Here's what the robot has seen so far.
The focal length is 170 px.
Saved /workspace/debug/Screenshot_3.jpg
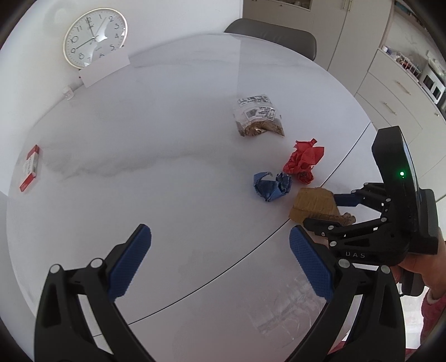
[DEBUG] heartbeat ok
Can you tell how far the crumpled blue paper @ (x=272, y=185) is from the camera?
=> 22.0 centimeters
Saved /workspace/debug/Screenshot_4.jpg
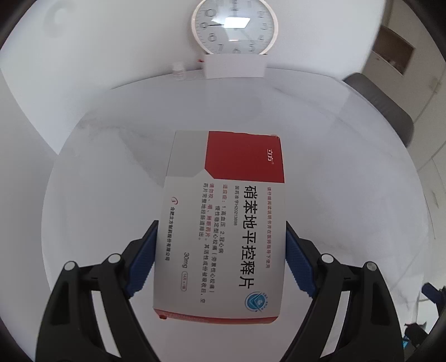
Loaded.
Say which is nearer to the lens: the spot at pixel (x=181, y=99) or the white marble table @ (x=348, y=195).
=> The white marble table @ (x=348, y=195)
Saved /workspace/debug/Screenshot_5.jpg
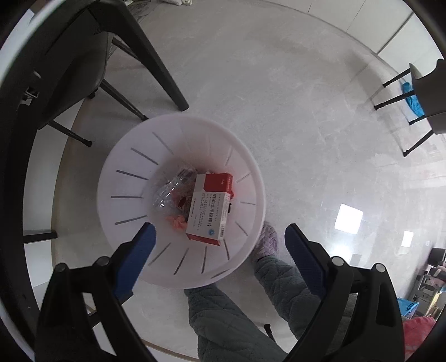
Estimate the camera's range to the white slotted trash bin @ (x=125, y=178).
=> 30.9 centimeters
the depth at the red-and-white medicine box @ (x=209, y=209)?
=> 38.3 centimeters
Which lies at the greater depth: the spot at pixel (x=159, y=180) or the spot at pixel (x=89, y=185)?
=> The spot at pixel (x=89, y=185)
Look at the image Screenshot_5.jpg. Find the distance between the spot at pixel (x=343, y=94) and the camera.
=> 70.0 centimeters
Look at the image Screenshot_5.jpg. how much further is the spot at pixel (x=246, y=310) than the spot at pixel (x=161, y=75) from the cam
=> 25.1 centimeters
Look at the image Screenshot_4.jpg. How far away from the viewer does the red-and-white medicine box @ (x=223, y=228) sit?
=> 9.5 centimeters
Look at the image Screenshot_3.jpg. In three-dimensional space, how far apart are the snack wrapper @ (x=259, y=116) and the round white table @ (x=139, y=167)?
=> 22.1 centimeters
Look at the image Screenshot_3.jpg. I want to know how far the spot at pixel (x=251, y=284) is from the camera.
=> 19.1 centimeters
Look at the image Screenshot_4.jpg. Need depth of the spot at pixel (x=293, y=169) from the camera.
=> 30.2 centimeters
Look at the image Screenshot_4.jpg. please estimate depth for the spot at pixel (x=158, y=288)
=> 8.6 centimeters
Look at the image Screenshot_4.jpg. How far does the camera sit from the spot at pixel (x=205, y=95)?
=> 39.3 centimeters
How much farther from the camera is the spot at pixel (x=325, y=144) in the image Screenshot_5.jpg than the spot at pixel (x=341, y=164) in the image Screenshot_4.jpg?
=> 37.0 centimeters
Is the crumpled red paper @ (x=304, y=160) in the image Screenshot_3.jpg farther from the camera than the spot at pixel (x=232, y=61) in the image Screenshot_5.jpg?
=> No
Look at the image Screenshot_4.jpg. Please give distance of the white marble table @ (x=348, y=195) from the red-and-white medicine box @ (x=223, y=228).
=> 32.4 centimeters
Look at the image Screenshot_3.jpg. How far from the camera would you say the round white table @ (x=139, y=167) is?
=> 26.4 centimeters
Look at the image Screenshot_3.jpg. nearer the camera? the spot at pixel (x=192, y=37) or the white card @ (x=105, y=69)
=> The white card @ (x=105, y=69)
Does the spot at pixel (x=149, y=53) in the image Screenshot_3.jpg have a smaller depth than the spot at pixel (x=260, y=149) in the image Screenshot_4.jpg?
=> No
